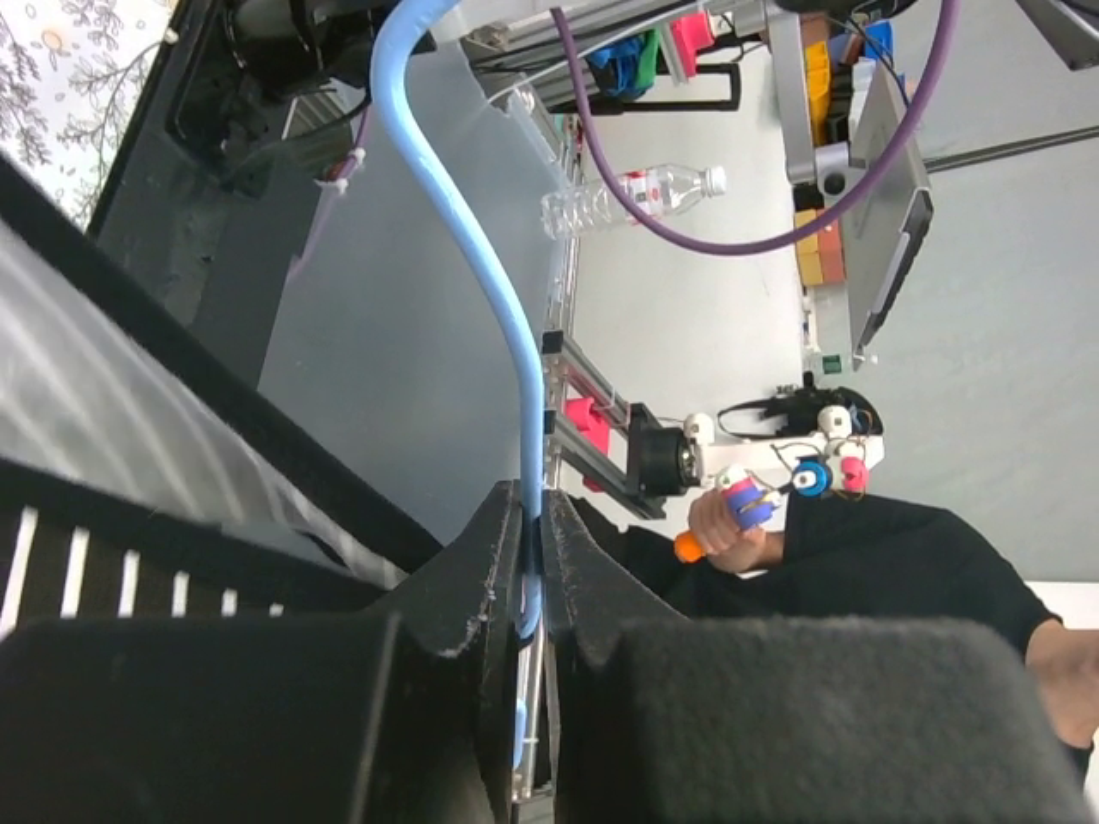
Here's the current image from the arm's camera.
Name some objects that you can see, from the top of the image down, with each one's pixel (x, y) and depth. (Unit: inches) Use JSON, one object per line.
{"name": "floral fabric", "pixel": [72, 72], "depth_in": 13.6}
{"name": "clear plastic bottle", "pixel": [661, 189], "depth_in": 30.9}
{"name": "silver laptop", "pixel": [883, 234], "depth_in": 24.8}

